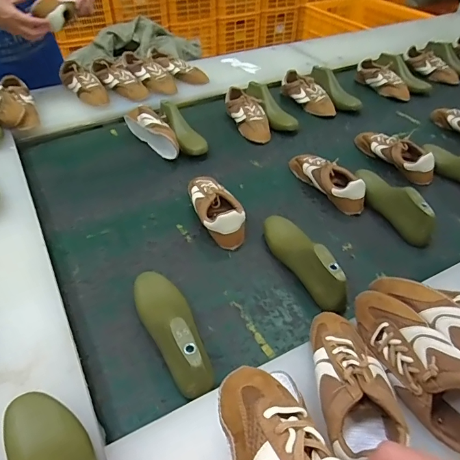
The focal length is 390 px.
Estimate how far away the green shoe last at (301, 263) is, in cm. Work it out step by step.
Opposite edges: (266, 218), (346, 309)
Actual span across the view ≈ 21.2 cm
Span in the image = √((346 - 266)² + (309 - 218)²) = 121 px
Distance from the camera = focal length · actual span / span in the image = 390 · 21.2 / 121 = 68.3 cm
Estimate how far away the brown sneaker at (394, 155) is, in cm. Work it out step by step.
Opposite edges: (358, 134), (432, 180)
Actual span across the view ≈ 21.4 cm
Span in the image = √((432 - 358)² + (180 - 134)²) = 87 px
Distance from the camera = focal length · actual span / span in the image = 390 · 21.4 / 87 = 95.9 cm
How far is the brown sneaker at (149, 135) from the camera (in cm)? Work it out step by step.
Opposite edges: (131, 110), (177, 157)
Actual span across the view ≈ 16.7 cm
Span in the image = √((177 - 131)² + (157 - 110)²) = 66 px
Distance from the camera = focal length · actual span / span in the image = 390 · 16.7 / 66 = 98.7 cm
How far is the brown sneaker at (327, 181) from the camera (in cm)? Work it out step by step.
Opposite edges: (293, 157), (362, 211)
Actual span across the view ≈ 19.7 cm
Span in the image = √((362 - 293)² + (211 - 157)²) = 88 px
Distance from the camera = focal length · actual span / span in the image = 390 · 19.7 / 88 = 87.3 cm
